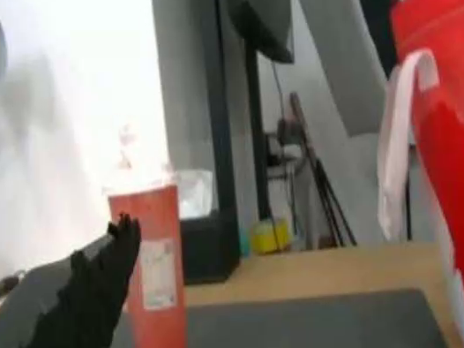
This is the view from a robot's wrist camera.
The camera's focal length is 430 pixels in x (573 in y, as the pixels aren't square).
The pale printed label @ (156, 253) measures 1.5 inches across.
